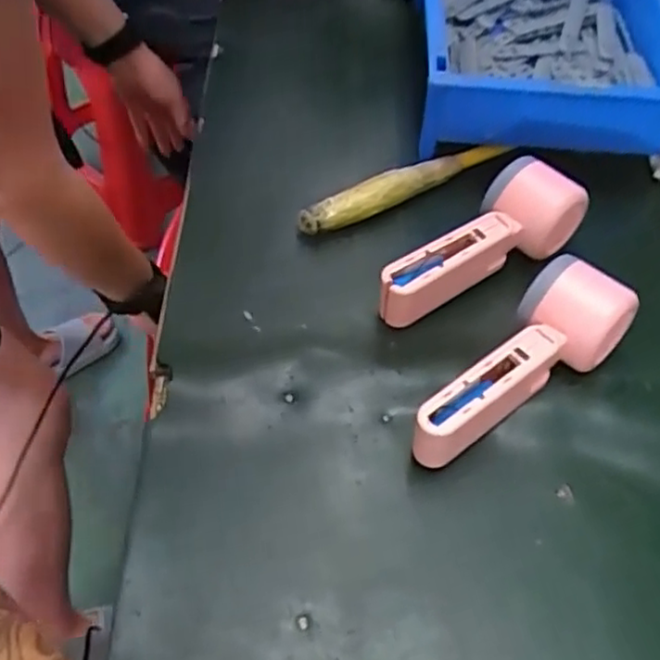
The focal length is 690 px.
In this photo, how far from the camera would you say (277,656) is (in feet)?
1.10

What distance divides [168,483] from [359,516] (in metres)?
0.11

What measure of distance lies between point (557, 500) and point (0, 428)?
0.56 metres

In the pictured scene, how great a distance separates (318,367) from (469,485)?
0.388ft

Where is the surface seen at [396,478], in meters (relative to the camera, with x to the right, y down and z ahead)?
(0.038, 0.085, 0.397)

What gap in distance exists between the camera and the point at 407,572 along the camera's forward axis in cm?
36.5

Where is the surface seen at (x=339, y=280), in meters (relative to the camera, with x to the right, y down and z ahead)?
(0.007, -0.035, 0.487)

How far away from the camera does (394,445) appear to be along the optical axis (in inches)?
16.03

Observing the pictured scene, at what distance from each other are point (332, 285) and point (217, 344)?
0.297 ft

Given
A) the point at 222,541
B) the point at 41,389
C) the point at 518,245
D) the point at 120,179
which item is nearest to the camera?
the point at 222,541

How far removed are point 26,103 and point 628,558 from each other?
44.2cm

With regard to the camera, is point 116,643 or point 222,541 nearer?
point 116,643

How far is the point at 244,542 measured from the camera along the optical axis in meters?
0.37

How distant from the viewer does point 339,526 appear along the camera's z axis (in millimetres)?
380

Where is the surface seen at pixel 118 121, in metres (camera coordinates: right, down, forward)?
(-0.357, -0.351, 1.166)

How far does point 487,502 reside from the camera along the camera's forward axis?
1.265 feet

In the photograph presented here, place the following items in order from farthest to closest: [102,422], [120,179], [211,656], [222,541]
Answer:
[120,179] > [102,422] > [222,541] > [211,656]

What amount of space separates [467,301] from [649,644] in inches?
8.97

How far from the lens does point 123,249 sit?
1.893ft

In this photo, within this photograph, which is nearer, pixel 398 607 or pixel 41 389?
pixel 398 607

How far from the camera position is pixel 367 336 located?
457 millimetres

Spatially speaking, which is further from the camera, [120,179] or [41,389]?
[120,179]

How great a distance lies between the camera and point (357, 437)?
408 millimetres
